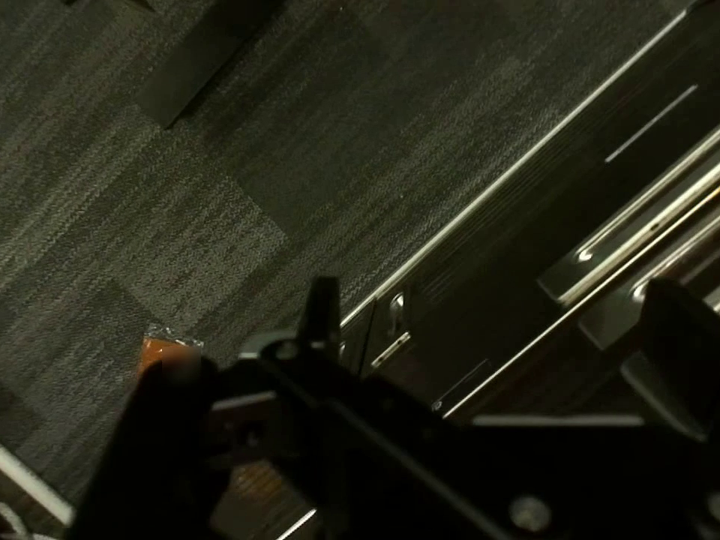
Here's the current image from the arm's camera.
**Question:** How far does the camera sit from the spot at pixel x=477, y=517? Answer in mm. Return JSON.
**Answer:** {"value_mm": 68}

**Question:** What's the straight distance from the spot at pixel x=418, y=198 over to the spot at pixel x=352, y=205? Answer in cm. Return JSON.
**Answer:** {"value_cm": 12.5}

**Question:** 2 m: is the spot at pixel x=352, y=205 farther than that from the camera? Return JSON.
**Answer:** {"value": false}

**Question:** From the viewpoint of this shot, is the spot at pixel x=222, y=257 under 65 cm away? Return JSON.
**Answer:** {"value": false}

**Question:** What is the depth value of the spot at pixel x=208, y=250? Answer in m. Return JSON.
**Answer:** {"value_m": 1.078}

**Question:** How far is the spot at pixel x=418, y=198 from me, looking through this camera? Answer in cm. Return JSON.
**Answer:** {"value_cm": 103.1}

